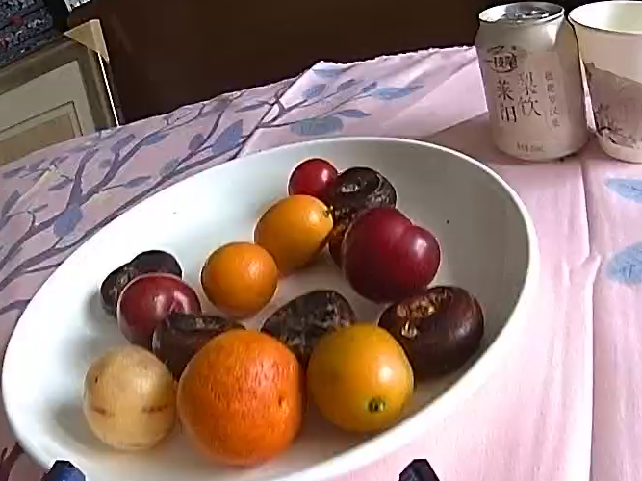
<question>Moving the drink can near (526, 48) toward the smooth orange fruit near (243, 387): up or down, as seen in the picture?</question>
<answer>down</answer>
<question>Taking the smooth orange fruit near (243, 387) as the starting point, is the white plate near (483, 231) up or down in the frame?</question>
<answer>up</answer>
<question>Please say whether the white plate near (483, 231) appears left or right of the smooth orange fruit near (243, 387) in the photo.</question>
<answer>right</answer>
<question>As the image shows it, is the smooth orange fruit near (243, 387) left or right of the drink can near (526, 48)?</question>
<answer>left</answer>
<question>What displacement of the drink can near (526, 48), in camera-frame left/right, up/down and forward/back, would make it coincide with the pale yellow fruit near (131, 392)? [cm] Positive means right and down and forward.</question>
<answer>-20.2, 18.0, -5.9</answer>
<question>Is the smooth orange fruit near (243, 387) wider than what fits between fingers that open to 3 cm? (Y/N)</question>
<answer>Y</answer>
